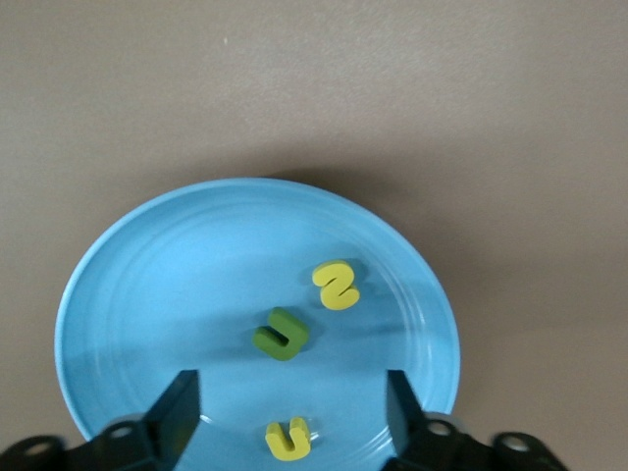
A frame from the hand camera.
Operator: Estimate the distance that separates pixel 433,383 and the green arch letter seen at 282,335. No need to be exact.
Robot: My estimate is 8cm.
Operator: How far do you reckon the blue plate seen at 178,295 is from the yellow arch letter seen at 289,438? No need to be exact.
Robot: approx 11cm
Operator: Measure how far pixel 377,106 and pixel 244,422 are from each other. No need to be exact.
Robot: About 18cm, straight-line.
